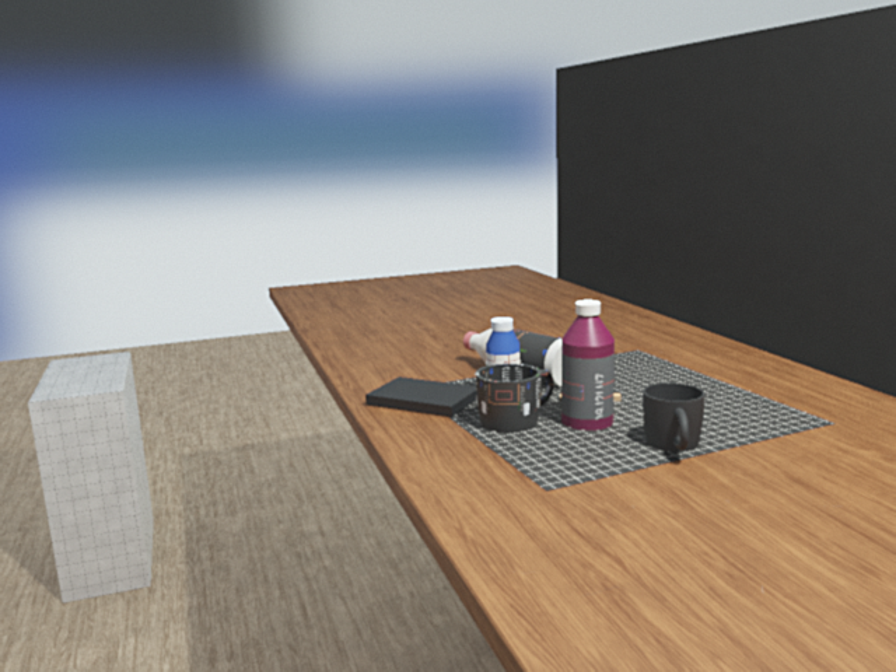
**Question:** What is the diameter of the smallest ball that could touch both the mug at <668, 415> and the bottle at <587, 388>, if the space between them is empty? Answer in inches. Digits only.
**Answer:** 2

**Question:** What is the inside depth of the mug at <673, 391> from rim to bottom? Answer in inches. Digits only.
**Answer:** 2

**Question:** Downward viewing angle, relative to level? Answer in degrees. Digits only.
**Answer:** 14

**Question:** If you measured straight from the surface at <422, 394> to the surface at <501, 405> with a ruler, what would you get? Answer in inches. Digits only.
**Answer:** 6

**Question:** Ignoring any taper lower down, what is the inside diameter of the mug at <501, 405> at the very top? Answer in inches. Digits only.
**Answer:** 3

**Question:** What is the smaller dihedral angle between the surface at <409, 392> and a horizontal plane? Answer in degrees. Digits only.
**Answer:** 1

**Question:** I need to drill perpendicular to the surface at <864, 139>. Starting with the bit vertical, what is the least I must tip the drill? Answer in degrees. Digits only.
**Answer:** 90

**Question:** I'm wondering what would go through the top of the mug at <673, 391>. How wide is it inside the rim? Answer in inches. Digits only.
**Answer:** 3

